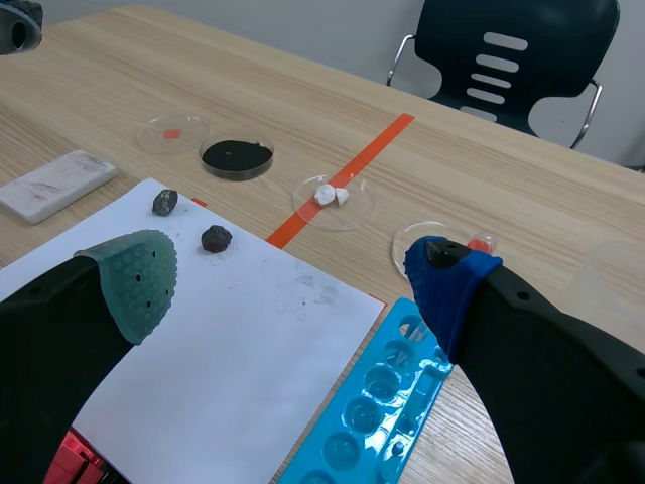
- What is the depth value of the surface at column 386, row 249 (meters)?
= 0.395
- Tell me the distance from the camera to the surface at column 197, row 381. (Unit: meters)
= 0.293
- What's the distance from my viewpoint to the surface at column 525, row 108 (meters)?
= 0.961
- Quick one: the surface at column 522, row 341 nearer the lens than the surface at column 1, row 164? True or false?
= True.
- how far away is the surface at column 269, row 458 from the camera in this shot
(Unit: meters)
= 0.261
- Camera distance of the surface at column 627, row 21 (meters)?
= 0.897
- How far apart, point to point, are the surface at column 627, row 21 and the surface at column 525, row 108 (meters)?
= 0.279
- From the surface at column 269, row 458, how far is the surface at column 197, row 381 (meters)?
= 0.078
